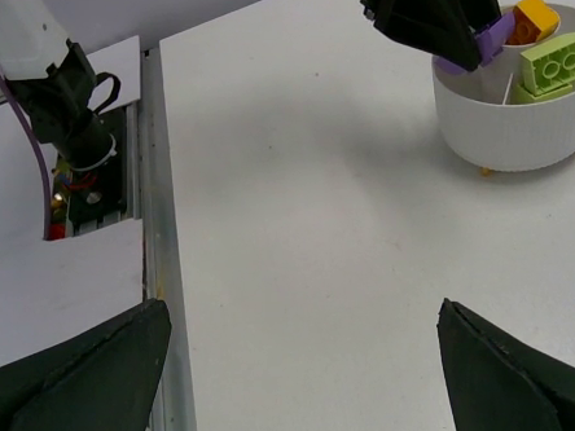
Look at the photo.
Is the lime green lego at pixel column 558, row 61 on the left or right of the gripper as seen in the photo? right
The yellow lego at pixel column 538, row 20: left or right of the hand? right
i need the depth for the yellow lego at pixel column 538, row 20 38.7 centimeters
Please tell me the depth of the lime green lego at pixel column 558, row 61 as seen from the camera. 38.4 centimeters
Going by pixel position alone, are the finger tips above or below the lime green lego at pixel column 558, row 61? below
